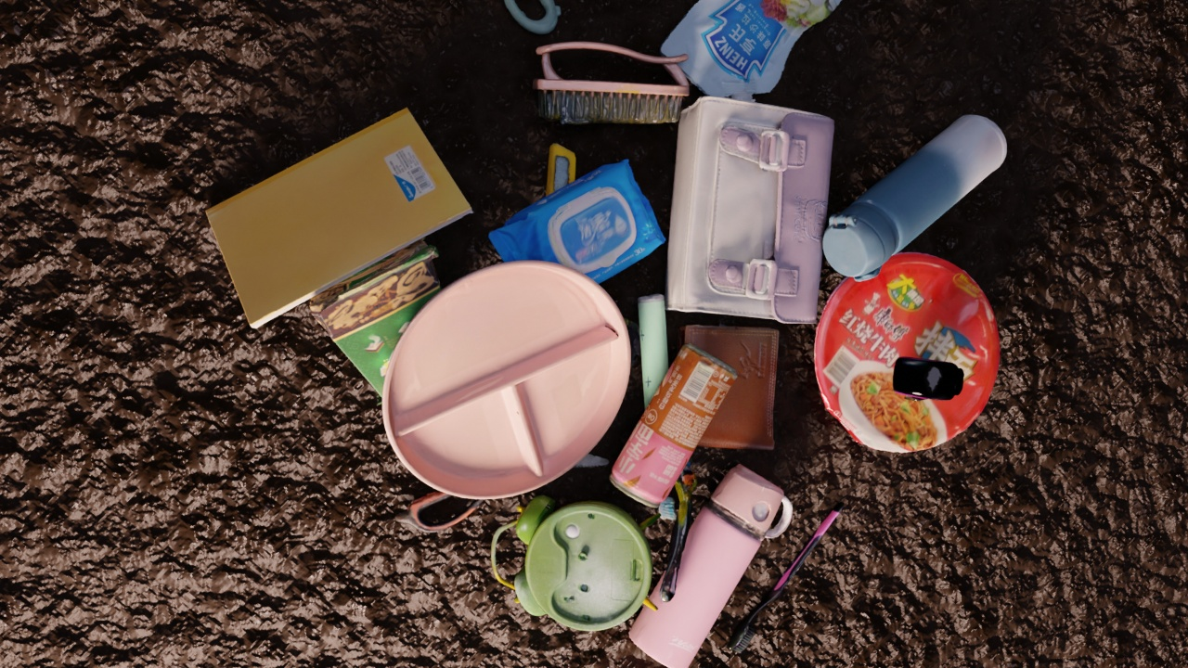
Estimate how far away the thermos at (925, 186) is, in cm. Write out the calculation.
Edge pixels: (830, 266), (996, 124)
True span across the view ~ 20.7 cm
Span in the image = sqrt((996 - 830)**2 + (266 - 124)**2) = 218 px
Focal length ~ 850 px
Depth = focal length * true span / span in the image = 850 * 20.7 / 218 = 80.7 cm
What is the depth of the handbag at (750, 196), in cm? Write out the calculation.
Edge pixels: (758, 103), (738, 316)
True span across the view ~ 20.2 cm
Span in the image = sqrt((758 - 738)**2 + (316 - 103)**2) = 214 px
Depth = focal length * true span / span in the image = 850 * 20.2 / 214 = 80.2 cm
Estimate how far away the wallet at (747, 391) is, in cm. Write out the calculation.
Edge pixels: (731, 326), (731, 449)
True span across the view ~ 12.0 cm
Span in the image = 449 - 326 = 123 px
Depth = focal length * true span / span in the image = 850 * 12.0 / 123 = 82.9 cm
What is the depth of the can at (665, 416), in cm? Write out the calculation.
Edge pixels: (715, 357), (632, 499)
True span across the view ~ 15.1 cm
Span in the image = sqrt((715 - 632)**2 + (499 - 357)**2) = 164 px
Depth = focal length * true span / span in the image = 850 * 15.1 / 164 = 78.3 cm
